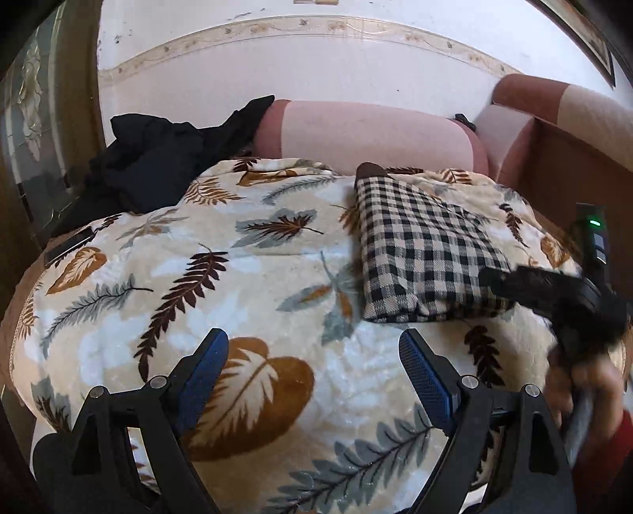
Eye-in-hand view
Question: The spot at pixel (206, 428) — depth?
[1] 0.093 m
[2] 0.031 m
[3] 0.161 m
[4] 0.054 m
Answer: [3]

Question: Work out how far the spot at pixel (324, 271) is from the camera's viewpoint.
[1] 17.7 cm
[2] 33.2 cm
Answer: [2]

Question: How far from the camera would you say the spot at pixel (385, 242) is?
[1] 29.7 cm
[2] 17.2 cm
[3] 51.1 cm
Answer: [1]

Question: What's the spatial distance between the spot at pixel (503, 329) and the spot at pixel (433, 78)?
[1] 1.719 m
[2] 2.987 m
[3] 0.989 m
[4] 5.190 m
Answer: [3]

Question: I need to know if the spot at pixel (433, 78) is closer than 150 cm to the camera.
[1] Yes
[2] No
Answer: [1]

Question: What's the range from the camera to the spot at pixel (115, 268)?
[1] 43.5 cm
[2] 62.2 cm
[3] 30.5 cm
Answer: [3]

